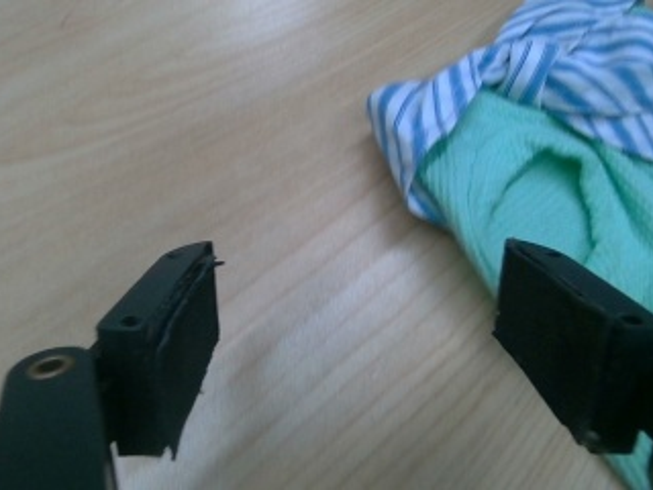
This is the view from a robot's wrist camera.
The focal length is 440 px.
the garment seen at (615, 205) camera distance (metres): 0.159
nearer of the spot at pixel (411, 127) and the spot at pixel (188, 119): spot at pixel (411, 127)
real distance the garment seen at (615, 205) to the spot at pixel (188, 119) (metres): 0.162
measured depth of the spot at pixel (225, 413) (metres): 0.133
